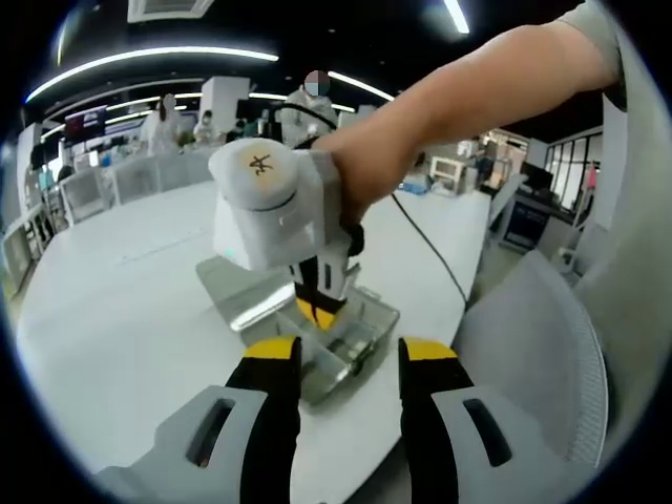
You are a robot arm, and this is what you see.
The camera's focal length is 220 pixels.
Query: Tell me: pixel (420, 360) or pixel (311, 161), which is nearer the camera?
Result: Pixel (420, 360)
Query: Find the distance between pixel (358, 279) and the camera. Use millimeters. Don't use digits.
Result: Four hundred three millimetres
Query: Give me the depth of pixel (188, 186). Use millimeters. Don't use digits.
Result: Eight hundred ninety-two millimetres
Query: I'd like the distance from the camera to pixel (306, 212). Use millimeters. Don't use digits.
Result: One hundred ten millimetres
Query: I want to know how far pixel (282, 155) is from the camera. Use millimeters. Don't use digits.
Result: Ninety-five millimetres
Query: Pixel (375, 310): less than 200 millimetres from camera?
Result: No
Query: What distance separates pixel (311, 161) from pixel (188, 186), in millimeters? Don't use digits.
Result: One thousand one hundred fourteen millimetres
